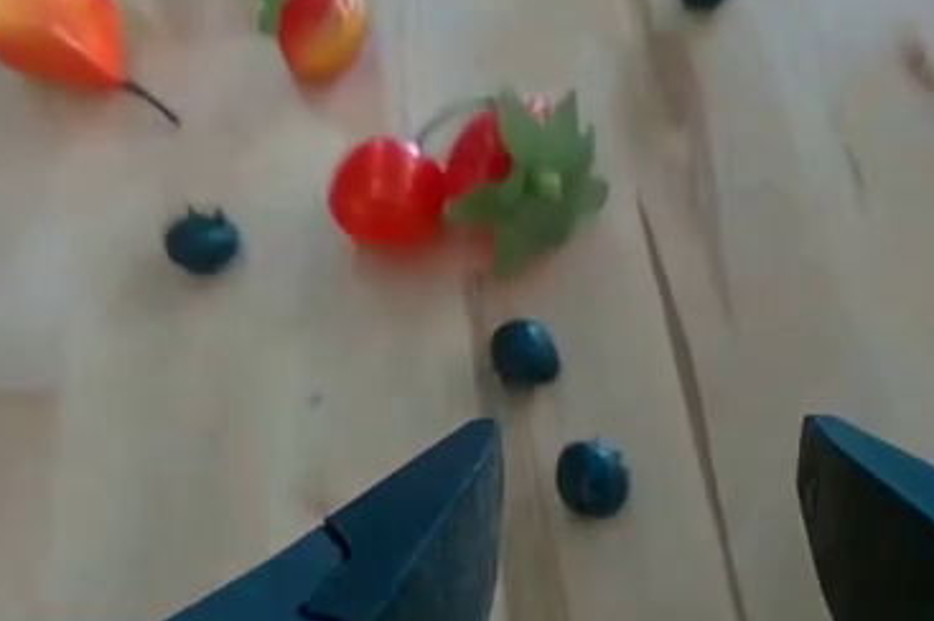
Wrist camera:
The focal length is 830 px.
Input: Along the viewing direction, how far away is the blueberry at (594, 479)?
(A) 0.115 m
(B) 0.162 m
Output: B
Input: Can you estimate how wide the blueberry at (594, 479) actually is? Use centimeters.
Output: 1.5 cm
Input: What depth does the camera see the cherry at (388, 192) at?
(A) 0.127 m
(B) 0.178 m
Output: B
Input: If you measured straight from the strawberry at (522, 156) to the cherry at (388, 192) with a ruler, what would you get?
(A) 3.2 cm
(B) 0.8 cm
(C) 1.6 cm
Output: A
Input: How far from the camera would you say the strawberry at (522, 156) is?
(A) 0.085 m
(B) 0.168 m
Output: B
